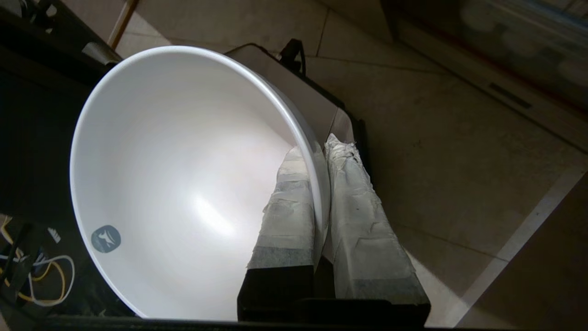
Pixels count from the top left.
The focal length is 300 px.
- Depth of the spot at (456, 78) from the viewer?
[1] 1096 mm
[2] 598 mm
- 2
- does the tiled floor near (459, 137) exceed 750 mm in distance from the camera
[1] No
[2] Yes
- 1
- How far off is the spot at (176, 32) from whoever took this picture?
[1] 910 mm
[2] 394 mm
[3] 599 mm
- 1
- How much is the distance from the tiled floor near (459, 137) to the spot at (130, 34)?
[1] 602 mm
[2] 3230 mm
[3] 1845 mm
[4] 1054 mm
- 4
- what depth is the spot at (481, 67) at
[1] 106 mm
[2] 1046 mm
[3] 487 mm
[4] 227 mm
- 3
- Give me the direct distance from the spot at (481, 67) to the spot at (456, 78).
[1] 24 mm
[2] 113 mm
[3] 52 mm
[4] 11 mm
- 2
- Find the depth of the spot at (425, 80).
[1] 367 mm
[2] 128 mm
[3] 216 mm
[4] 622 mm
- 4
